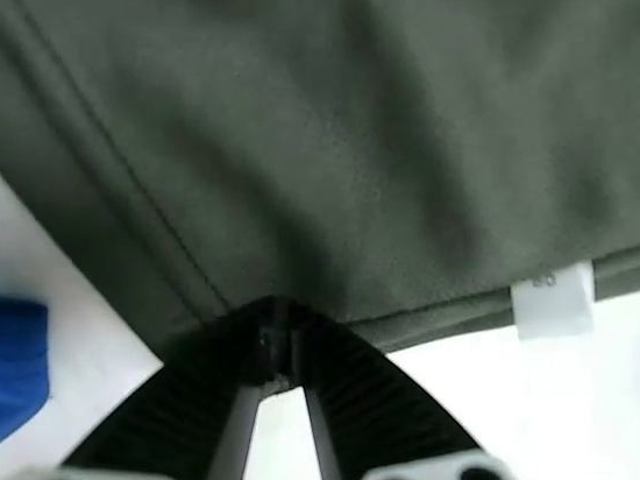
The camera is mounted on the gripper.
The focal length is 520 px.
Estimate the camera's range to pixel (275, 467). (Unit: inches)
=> About 5.7 in.
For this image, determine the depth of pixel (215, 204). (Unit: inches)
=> I'd say 4.2 in.
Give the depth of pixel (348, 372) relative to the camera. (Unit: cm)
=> It's about 10.3 cm away.
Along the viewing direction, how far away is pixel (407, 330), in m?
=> Estimated at 0.120 m.
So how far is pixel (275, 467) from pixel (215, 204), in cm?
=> That's roughly 8.0 cm.
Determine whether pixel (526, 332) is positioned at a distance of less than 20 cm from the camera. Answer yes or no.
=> yes
